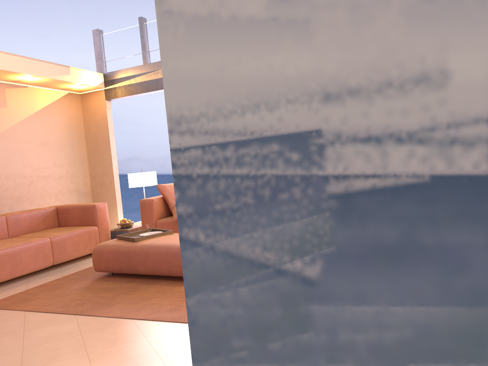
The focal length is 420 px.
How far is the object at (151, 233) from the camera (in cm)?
438.2
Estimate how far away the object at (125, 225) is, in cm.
588.6
